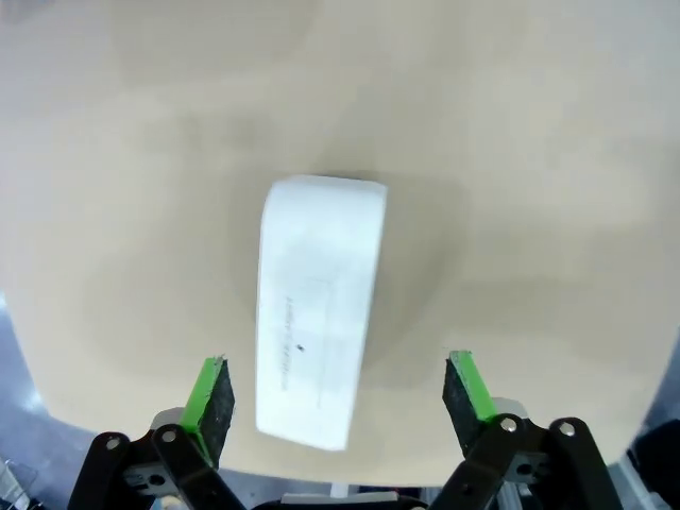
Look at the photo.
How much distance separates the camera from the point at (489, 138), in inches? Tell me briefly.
Relative to the camera, the point at (489, 138) sits at a depth of 7.8 in.
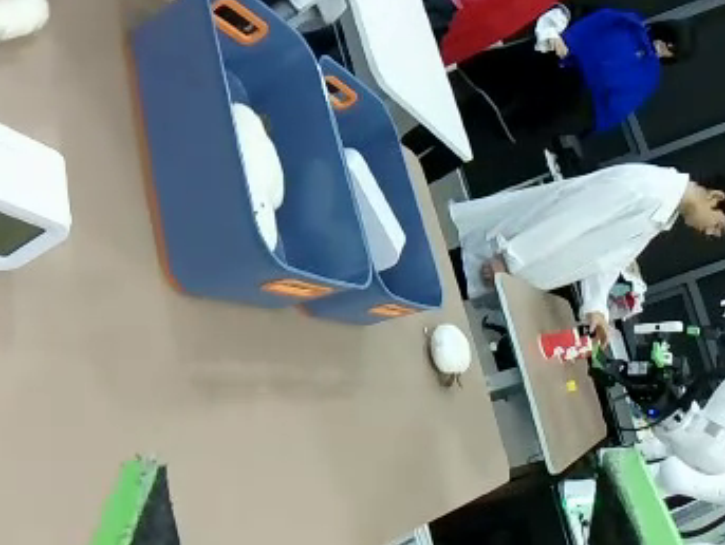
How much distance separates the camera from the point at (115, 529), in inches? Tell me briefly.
Relative to the camera, the point at (115, 529) sits at a depth of 4.6 in.
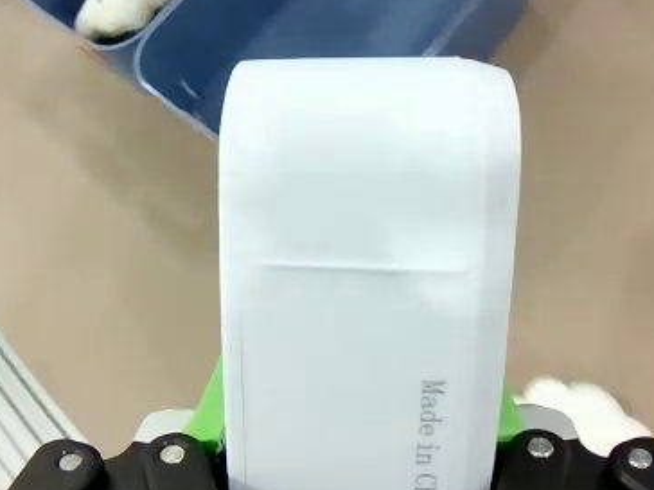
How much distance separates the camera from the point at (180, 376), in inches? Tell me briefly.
Relative to the camera, the point at (180, 376) sits at a depth of 18.1 in.
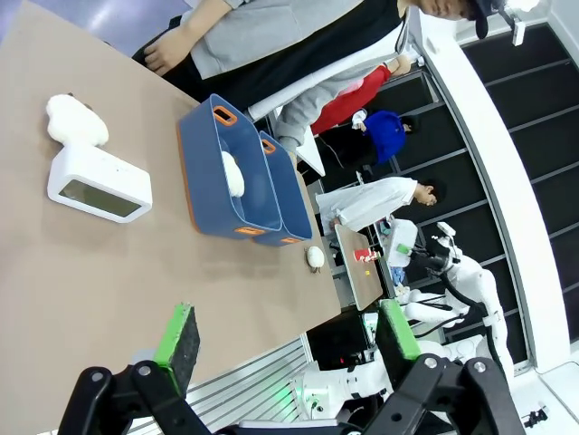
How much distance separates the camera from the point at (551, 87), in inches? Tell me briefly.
Relative to the camera, the point at (551, 87) sits at a depth of 121.9 in.
